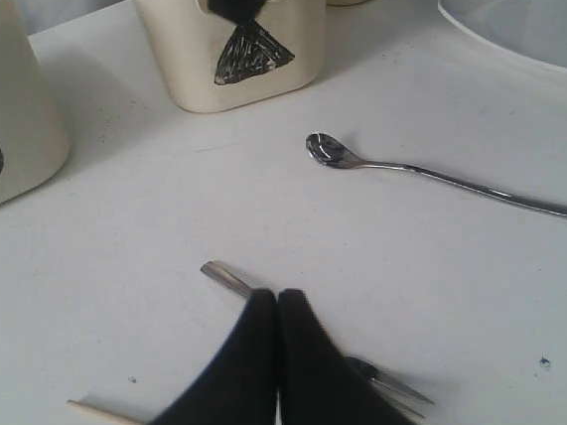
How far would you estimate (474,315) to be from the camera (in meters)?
0.266

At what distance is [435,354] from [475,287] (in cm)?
5.0

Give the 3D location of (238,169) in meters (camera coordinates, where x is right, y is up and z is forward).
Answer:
(-0.036, 0.034, 0.387)

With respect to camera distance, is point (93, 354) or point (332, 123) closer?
point (93, 354)

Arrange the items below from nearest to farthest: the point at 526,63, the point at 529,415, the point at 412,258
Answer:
the point at 529,415
the point at 412,258
the point at 526,63

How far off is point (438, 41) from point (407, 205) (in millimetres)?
261

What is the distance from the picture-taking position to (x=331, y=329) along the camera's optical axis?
0.268 m

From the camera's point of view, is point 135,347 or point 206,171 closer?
point 135,347

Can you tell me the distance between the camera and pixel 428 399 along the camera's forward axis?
235 millimetres

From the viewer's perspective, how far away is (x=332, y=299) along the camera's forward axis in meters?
0.283

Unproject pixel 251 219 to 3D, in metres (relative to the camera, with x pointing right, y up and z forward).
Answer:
(-0.022, -0.005, 0.340)

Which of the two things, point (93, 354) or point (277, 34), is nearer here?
point (93, 354)

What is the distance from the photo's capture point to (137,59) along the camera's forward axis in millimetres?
564

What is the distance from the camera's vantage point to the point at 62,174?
0.408 meters

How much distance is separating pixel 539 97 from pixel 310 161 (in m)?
0.201

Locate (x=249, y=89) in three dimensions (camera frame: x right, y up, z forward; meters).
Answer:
(-0.031, 0.113, 0.446)

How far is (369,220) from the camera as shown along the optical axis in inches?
12.89

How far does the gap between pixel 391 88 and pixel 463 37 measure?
0.412 feet

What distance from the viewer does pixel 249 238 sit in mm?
327

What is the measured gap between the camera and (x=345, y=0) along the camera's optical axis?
0.597m

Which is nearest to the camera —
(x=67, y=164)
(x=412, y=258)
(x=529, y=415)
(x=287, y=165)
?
(x=529, y=415)

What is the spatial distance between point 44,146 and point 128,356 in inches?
7.81

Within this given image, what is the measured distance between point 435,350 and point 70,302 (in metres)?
0.214
